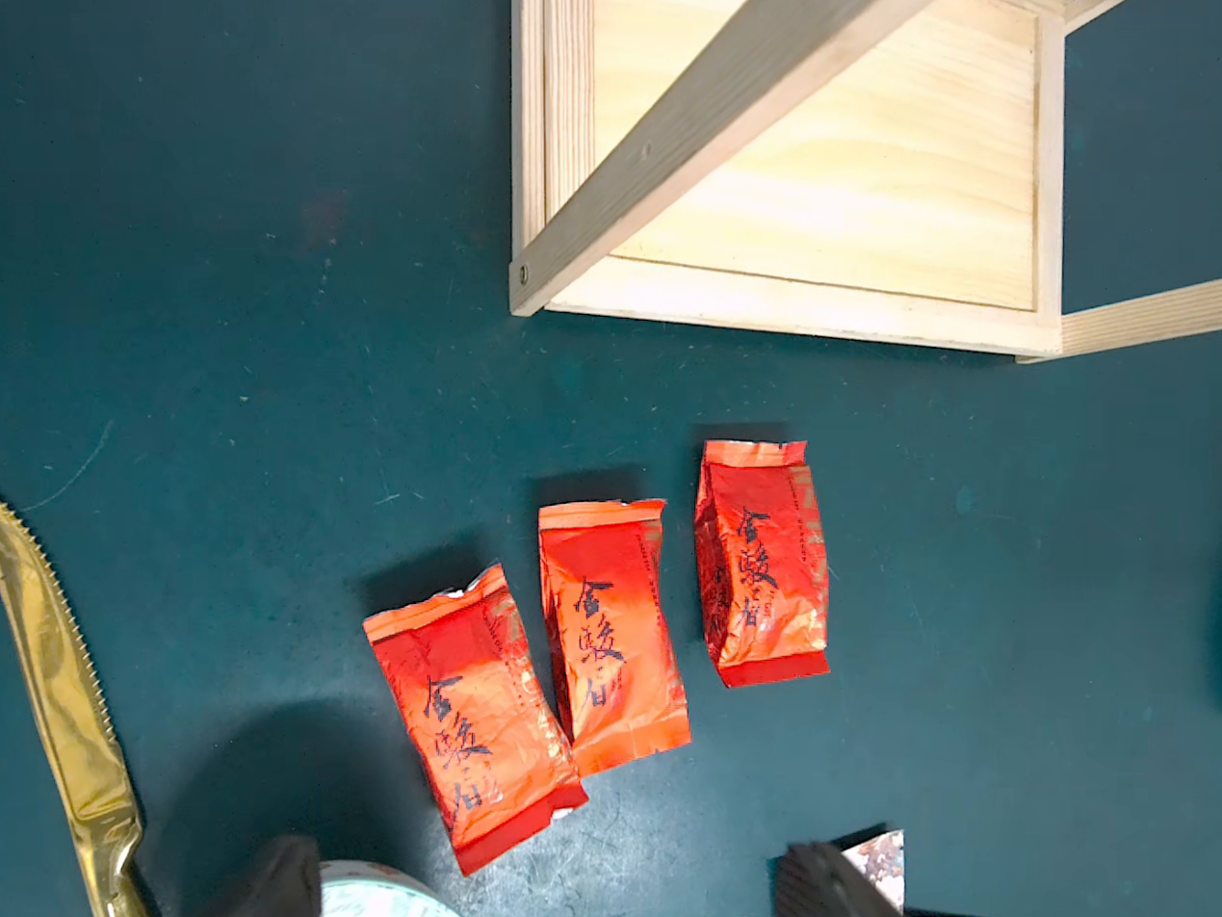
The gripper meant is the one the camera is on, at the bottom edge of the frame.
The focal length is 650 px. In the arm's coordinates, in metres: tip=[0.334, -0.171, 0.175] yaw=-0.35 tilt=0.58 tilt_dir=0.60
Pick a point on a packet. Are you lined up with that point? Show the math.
Packet: pixel (450, 643)
Spot straight below the gripper: (406, 664)
Error right in the image ≈ 0.015 m
Error up in the image ≈ 0.005 m
Image right, in the arm's axes = (cos(yaw), sin(yaw)) = (cos(-0.35), sin(-0.35)) = (0.939, -0.343)
Image up, in the arm's axes = (-sin(yaw), cos(yaw)) = (0.343, 0.939)
Move = error right * image right + error up * image up = 0.015 * (0.939, -0.343) + 0.005 * (0.343, 0.939) = (0.016, 0.000) m
Target = tip + move = (0.334, -0.171) + (0.016, 0.000) = (0.350, -0.171) m
Length of the move = sqrt(0.016^2 + 0.000^2) = 0.016 m
Lined up (within 0.02 m)? 0.016 < 0.02, so yes
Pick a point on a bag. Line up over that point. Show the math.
Bag: pixel (765, 584)
Spot straight below the gripper: (406, 664)
Error right in the image ≈ 0.151 m
Error up in the image ≈ 0.022 m
Image right, in the arm's axes = (cos(yaw), sin(yaw)) = (cos(-0.35), sin(-0.35)) = (0.939, -0.343)
Image up, in the arm's axes = (-sin(yaw), cos(yaw)) = (0.343, 0.939)
Move = error right * image right + error up * image up = 0.151 * (0.939, -0.343) + 0.022 * (0.343, 0.939) = (0.149, -0.031) m
Target = tip + move = (0.334, -0.171) + (0.149, -0.031) = (0.483, -0.202) m
Length of the move = sqrt(0.149^2 + (-0.031)^2) = 0.152 m
Lined up before the move (within 0.02 m)? 0.152 >= 0.02, so no
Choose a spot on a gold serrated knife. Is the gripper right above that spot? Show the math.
Gold serrated knife: pixel (52, 651)
Spot straight below the gripper: (406, 664)
Error right in the image ≈ -0.111 m
Error up in the image ≈ 0.010 m
Image right, in the arm's axes = (cos(yaw), sin(yaw)) = (cos(-0.35), sin(-0.35)) = (0.939, -0.343)
Image up, in the arm's axes = (-sin(yaw), cos(yaw)) = (0.343, 0.939)
Move = error right * image right + error up * image up = -0.111 * (0.939, -0.343) + 0.010 * (0.343, 0.939) = (-0.101, 0.047) m
Target = tip + move = (0.334, -0.171) + (-0.101, 0.047) = (0.233, -0.124) m
Length of the move = sqrt((-0.101)^2 + 0.047^2) = 0.111 m
Lined up (within 0.02 m)? 0.111 >= 0.02, so no
